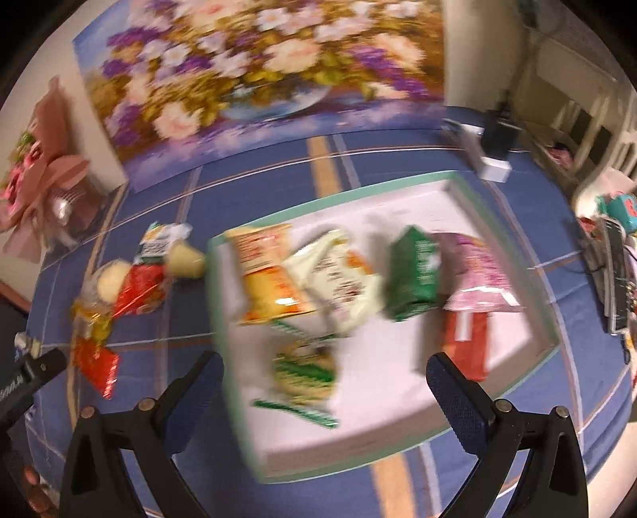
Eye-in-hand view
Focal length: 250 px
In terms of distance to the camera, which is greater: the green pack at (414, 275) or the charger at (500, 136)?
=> the charger
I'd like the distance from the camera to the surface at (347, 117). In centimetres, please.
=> 32.1 centimetres
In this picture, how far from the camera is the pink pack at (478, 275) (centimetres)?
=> 15.4 centimetres
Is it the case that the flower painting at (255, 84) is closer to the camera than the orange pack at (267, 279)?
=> nope
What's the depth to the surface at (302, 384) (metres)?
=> 0.166 metres
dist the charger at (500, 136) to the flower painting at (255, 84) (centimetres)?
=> 34.9 centimetres
